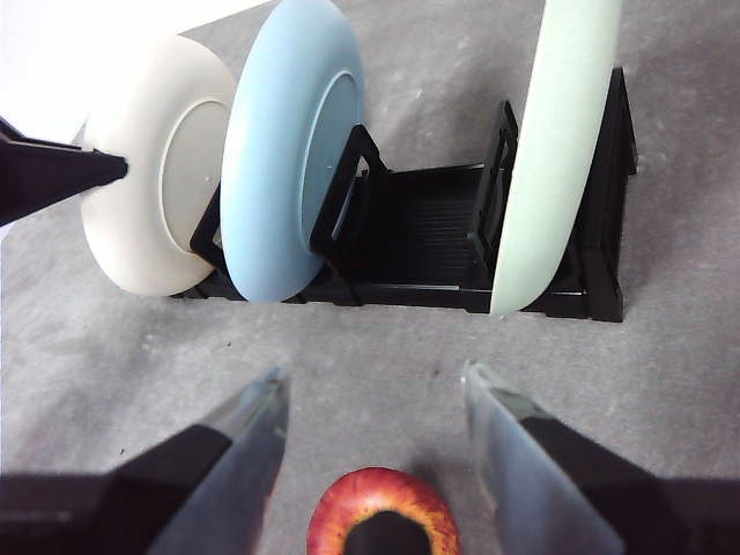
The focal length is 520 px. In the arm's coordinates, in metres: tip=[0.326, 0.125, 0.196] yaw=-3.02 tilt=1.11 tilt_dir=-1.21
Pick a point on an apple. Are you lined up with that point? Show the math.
Apple: pixel (374, 511)
Spot straight below the gripper: (530, 537)
Offset right in the image ≈ -0.059 m
Offset up in the image ≈ 0.004 m
Image right, in the arm's axes = (cos(yaw), sin(yaw)) = (cos(-3.02), sin(-3.02)) = (-0.993, -0.121)
Image up, in the arm's axes = (-sin(yaw), cos(yaw)) = (0.121, -0.993)
Move = offset right × image right + offset up × image up = -0.059 × (-0.993, -0.121) + 0.004 × (0.121, -0.993) = (0.059, 0.003) m
Target = tip + move = (0.326, 0.125) + (0.059, 0.003) = (0.385, 0.128) m
Distance to move = √(0.059² + 0.003²) = 0.059 m
Lined up (within 0.02 m)? 0.059 ≥ 0.02, so no
